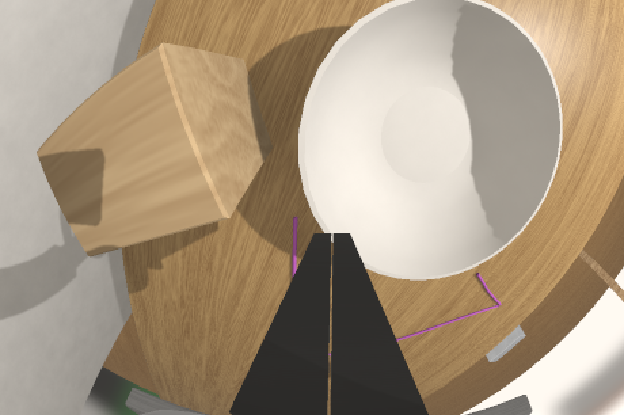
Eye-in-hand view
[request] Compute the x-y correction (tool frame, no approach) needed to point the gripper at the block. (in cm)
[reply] left: 5.7, then up: 4.9
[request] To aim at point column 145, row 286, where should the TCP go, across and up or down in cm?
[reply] left: 21.1, then down: 12.5
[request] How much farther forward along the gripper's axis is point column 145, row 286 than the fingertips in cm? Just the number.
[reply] 6.7
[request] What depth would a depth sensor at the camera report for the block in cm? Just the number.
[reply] 7.0
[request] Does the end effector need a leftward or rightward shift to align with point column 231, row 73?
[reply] left
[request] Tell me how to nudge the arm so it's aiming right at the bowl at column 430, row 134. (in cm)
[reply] right: 6.8, then up: 3.4
